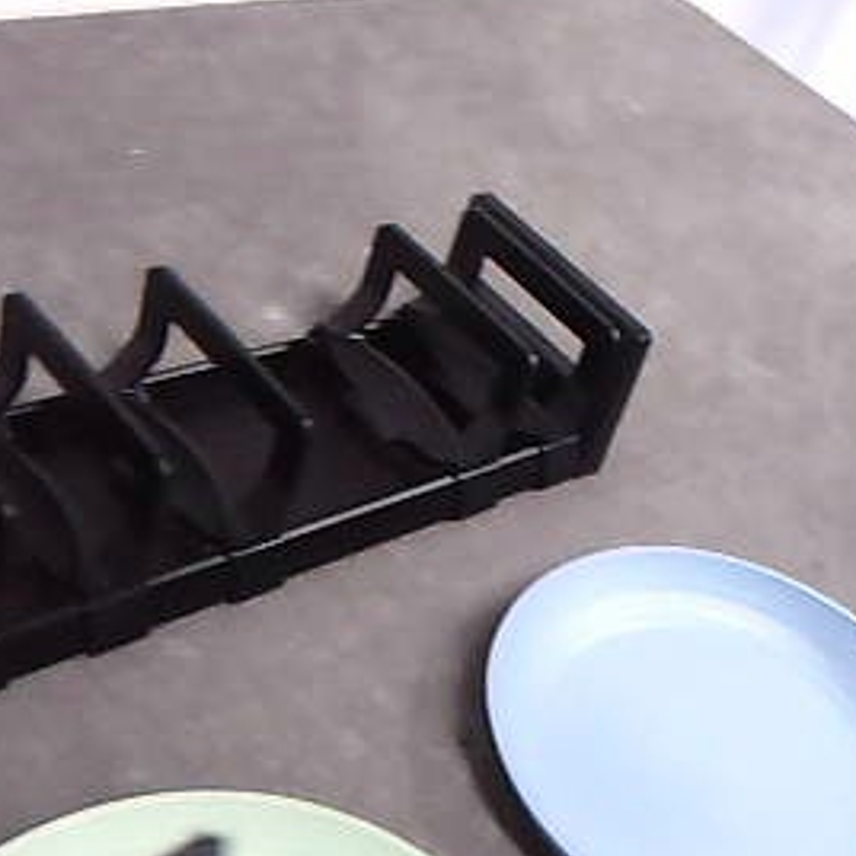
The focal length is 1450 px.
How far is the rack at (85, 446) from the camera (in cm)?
51.2
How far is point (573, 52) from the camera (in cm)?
99.9
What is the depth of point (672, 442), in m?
0.713
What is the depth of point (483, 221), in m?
0.662
